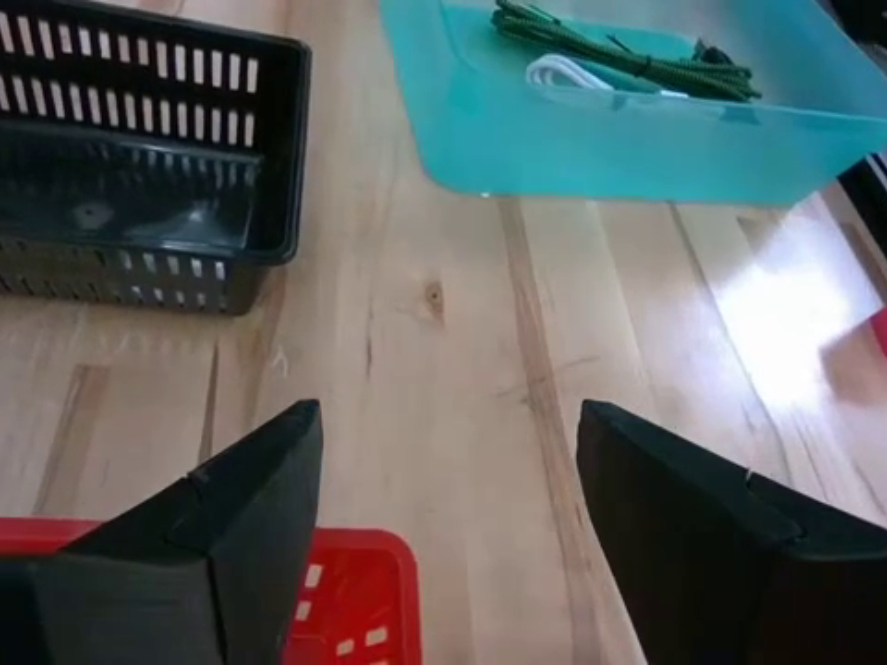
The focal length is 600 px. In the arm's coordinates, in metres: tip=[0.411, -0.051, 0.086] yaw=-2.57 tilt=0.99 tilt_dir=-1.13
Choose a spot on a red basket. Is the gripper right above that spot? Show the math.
Red basket: pixel (357, 619)
Where the gripper would land: (375, 568)
Offset right in the image: about -0.009 m
Offset up in the image: about -0.021 m
Image right, in the arm's axes = (cos(yaw), sin(yaw)) = (cos(-2.57), sin(-2.57)) = (-0.841, -0.541)
Image up, in the arm's axes = (-sin(yaw), cos(yaw)) = (0.541, -0.841)
Move = offset right * image right + offset up * image up = -0.009 * (-0.841, -0.541) + (-0.021) * (0.541, -0.841) = (-0.004, 0.023) m
New position = tip + move = (0.411, -0.051) + (-0.004, 0.023) = (0.407, -0.028) m
Distance to move = sqrt((-0.004)^2 + 0.023^2) = 0.023 m
Lined up (within 0.02 m)? 0.023 >= 0.02, so no
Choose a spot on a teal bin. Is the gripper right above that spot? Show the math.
Teal bin: pixel (516, 137)
Where the gripper would land: (375, 568)
Offset right in the image: about 0.052 m
Offset up in the image: about 0.175 m
Image right, in the arm's axes = (cos(yaw), sin(yaw)) = (cos(-2.57), sin(-2.57)) = (-0.841, -0.541)
Image up, in the arm's axes = (-sin(yaw), cos(yaw)) = (0.541, -0.841)
Move = offset right * image right + offset up * image up = 0.052 * (-0.841, -0.541) + 0.175 * (0.541, -0.841) = (0.051, -0.175) m
New position = tip + move = (0.411, -0.051) + (0.051, -0.175) = (0.462, -0.226) m
Distance to move = sqrt(0.051^2 + (-0.175)^2) = 0.182 m
Lined up (within 0.02 m)? 0.182 >= 0.02, so no
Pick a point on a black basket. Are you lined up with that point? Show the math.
Black basket: pixel (61, 154)
Where the gripper would land: (375, 568)
Offset right in the image: about -0.137 m
Offset up in the image: about 0.153 m
Image right, in the arm's axes = (cos(yaw), sin(yaw)) = (cos(-2.57), sin(-2.57)) = (-0.841, -0.541)
Image up, in the arm's axes = (-sin(yaw), cos(yaw)) = (0.541, -0.841)
Move = offset right * image right + offset up * image up = -0.137 * (-0.841, -0.541) + 0.153 * (0.541, -0.841) = (0.198, -0.055) m
New position = tip + move = (0.411, -0.051) + (0.198, -0.055) = (0.609, -0.106) m
Distance to move = sqrt(0.198^2 + (-0.055)^2) = 0.205 m
Lined up (within 0.02 m)? 0.205 >= 0.02, so no
